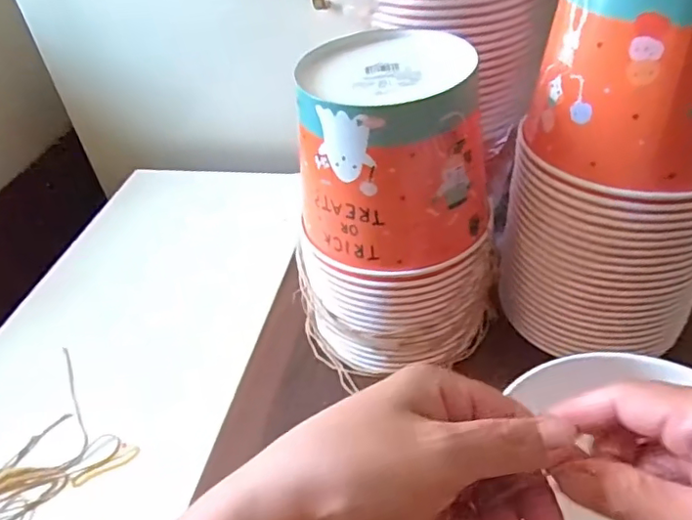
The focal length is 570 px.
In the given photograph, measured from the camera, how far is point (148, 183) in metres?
0.832

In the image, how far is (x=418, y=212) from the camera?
412 millimetres

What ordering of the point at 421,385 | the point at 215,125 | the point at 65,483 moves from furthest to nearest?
the point at 215,125 > the point at 65,483 > the point at 421,385

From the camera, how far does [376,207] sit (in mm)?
408

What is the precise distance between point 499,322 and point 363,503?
371 mm

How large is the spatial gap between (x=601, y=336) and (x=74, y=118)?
820 mm

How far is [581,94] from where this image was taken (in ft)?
1.234

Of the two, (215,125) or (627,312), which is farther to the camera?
(215,125)

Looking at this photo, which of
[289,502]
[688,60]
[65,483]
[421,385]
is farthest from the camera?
[65,483]

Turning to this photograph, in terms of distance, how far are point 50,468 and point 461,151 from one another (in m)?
0.419

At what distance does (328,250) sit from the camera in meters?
0.459

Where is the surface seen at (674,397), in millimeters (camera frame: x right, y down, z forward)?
(120, 50, 208)

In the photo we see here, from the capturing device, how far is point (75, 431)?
1.639 feet

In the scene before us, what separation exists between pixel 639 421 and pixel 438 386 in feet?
0.250

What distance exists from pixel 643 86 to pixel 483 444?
26.2 centimetres

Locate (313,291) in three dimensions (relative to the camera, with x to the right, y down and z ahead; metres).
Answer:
(-0.030, 0.029, 0.514)

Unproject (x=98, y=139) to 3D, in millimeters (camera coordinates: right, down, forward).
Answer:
(-403, -196, 926)

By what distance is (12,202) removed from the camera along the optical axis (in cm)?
102.5

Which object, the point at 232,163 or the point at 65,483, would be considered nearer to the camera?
the point at 65,483

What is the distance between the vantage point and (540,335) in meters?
0.529

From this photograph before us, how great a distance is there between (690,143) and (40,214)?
1068mm

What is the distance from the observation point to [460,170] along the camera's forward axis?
0.408 metres

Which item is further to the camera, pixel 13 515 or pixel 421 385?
pixel 13 515
